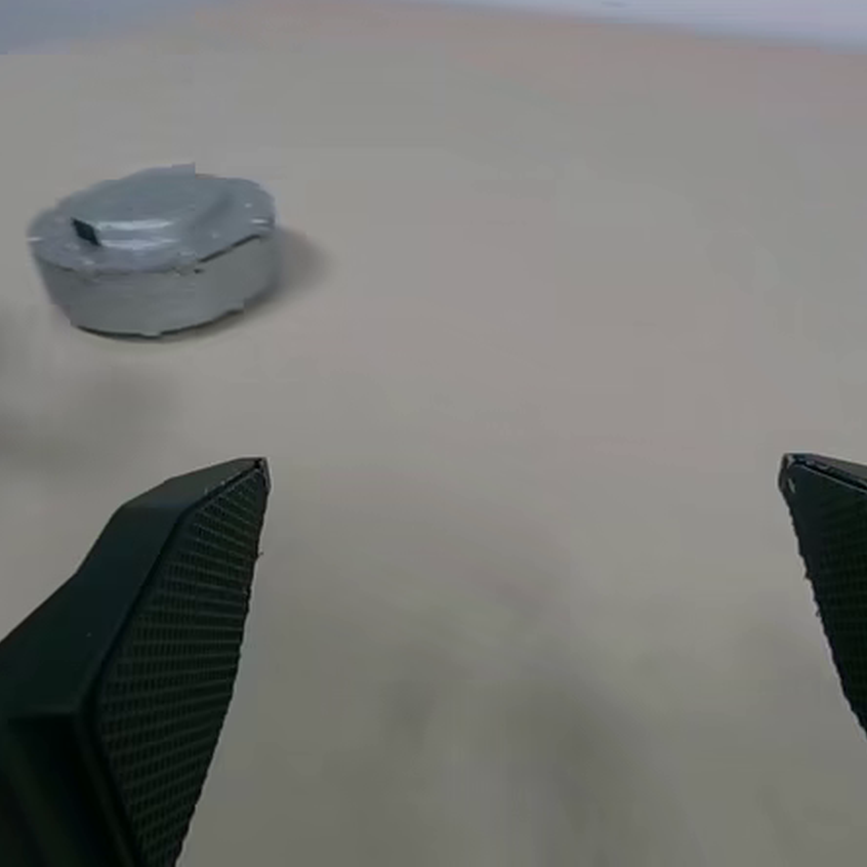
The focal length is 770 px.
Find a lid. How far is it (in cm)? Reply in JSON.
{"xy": [157, 274], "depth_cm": 25.5}
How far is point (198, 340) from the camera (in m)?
0.27
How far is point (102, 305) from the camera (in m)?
0.26
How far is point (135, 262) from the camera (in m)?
0.25
